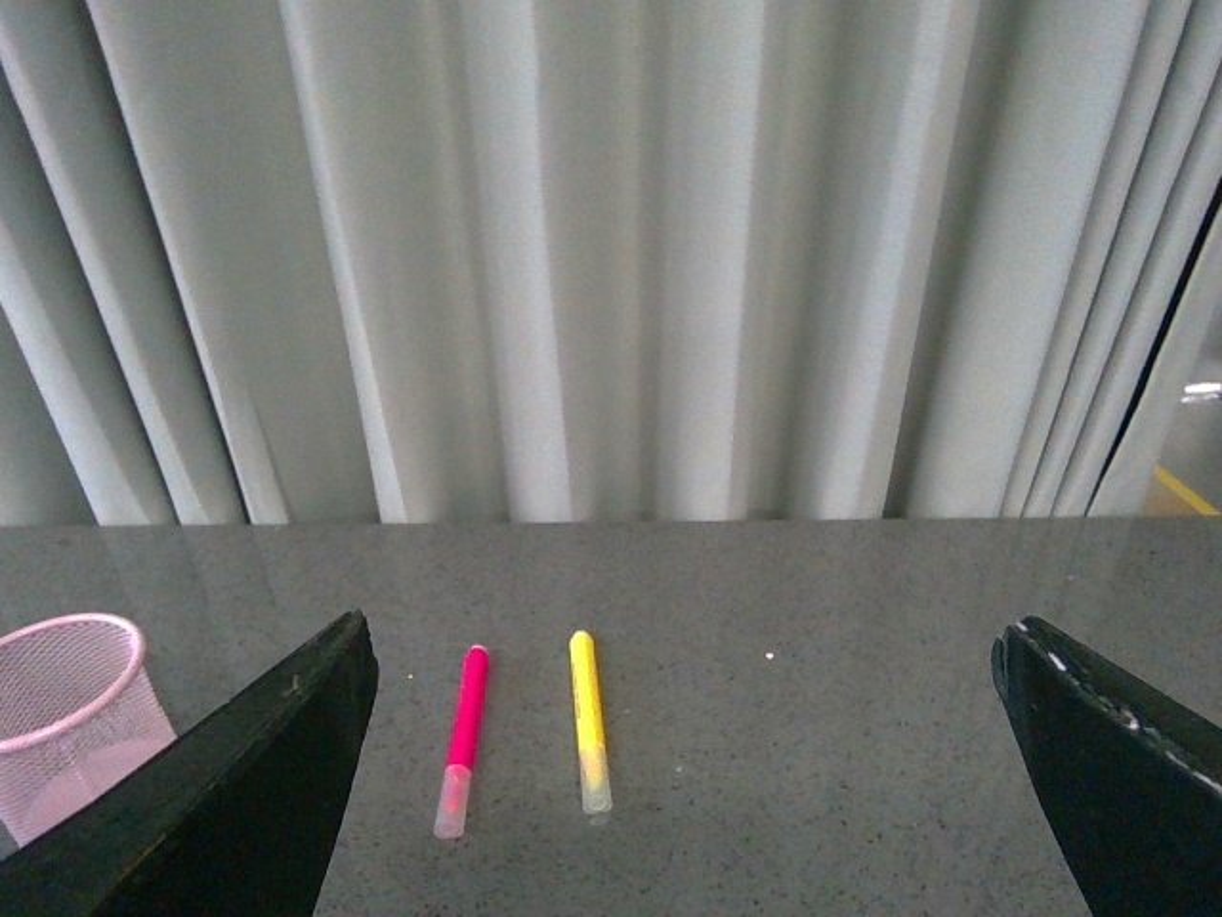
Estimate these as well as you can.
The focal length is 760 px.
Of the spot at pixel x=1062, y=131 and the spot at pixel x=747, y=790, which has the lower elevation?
It's the spot at pixel x=747, y=790.
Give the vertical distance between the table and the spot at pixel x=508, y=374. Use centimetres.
It's 13.1 cm up.
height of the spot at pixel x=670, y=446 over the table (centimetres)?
Its height is 5.7 cm.
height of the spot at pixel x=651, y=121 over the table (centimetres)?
It's 31.7 cm up.
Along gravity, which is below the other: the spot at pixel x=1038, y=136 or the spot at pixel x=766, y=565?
The spot at pixel x=766, y=565 is lower.
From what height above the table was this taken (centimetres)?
The camera is at 35.8 cm.
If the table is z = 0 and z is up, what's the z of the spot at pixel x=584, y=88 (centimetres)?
It's 34.2 cm up.
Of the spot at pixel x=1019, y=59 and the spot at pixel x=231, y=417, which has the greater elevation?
The spot at pixel x=1019, y=59 is higher.
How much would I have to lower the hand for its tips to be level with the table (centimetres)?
The tips are 29.1 cm up.
